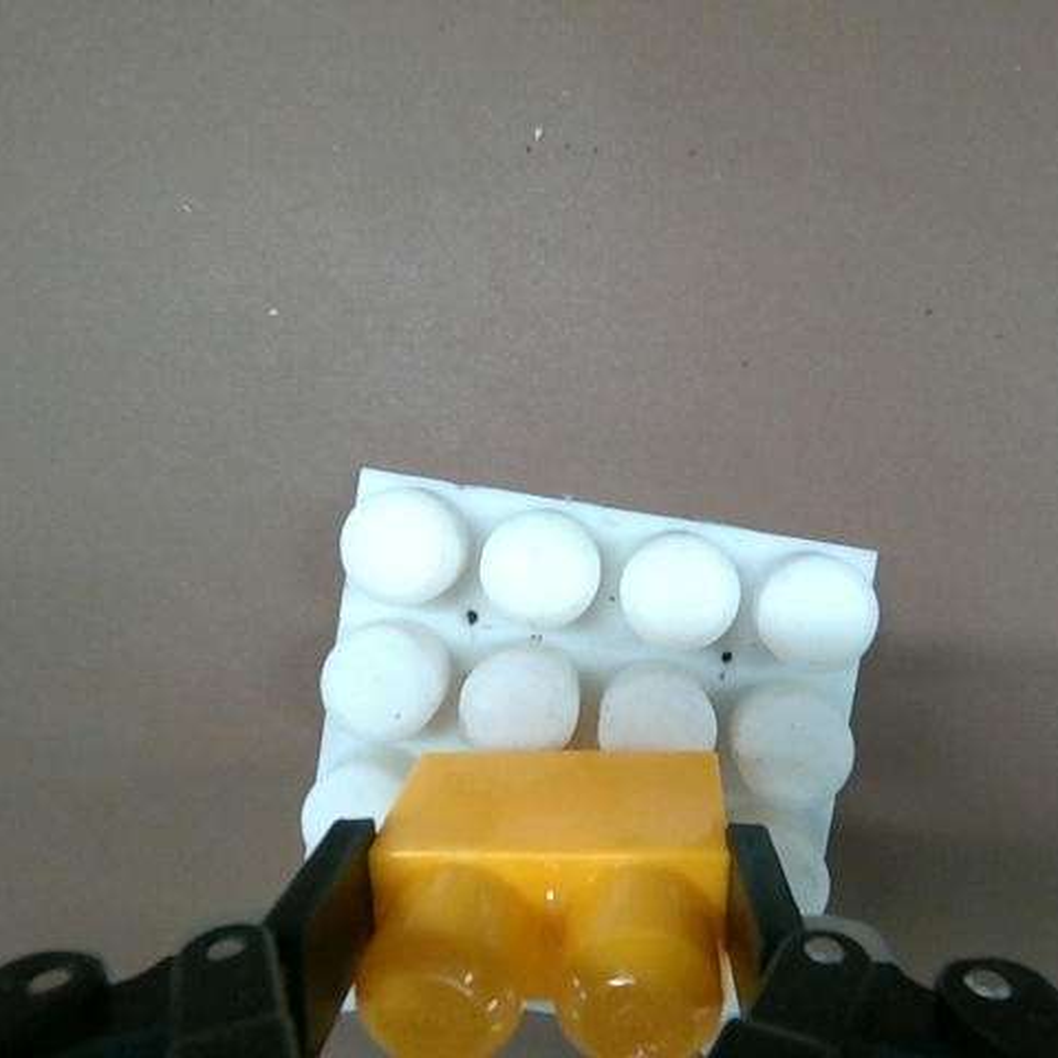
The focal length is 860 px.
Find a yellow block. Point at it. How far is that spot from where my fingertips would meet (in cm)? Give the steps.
Where the fingertips would meet: pixel (550, 861), depth ≈ 16.4 cm
Yellow block: pixel (536, 876), depth ≈ 13.8 cm
Ahead = object depth − fingertip depth = 13.8 − 16.4 = -2.6 cm
Right of the fingertips ≈ -0.1 cm
Down from the fingertips ≈ -0.8 cm
Total distance = √(ahead² + right² + down²) = √((-2.6)² + (-0.1)² + (-0.8)²) = 2.7 cm
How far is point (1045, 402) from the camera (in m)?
0.209
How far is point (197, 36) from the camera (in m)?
0.206
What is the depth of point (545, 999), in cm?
14.0
